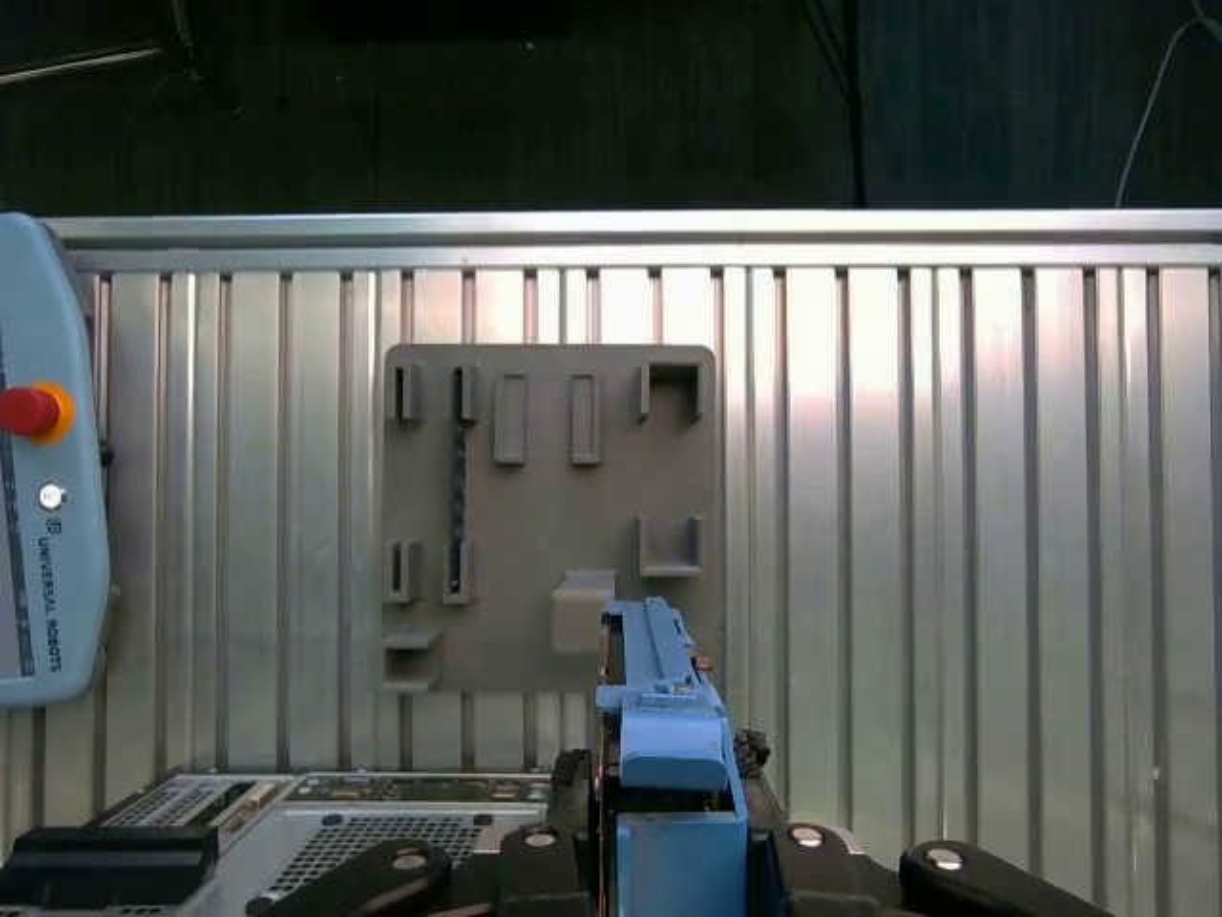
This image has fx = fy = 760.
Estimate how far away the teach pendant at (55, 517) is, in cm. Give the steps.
Real size: about 27.7 cm
Edge pixels: (55, 237), (55, 702)
Size in pixels = 702 - 237 = 465 px
Depth = focal length * real size / size in pixels = 760 * 27.7 / 465 = 45.3 cm
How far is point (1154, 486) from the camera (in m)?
0.473
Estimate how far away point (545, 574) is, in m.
0.467
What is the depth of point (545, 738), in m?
0.474
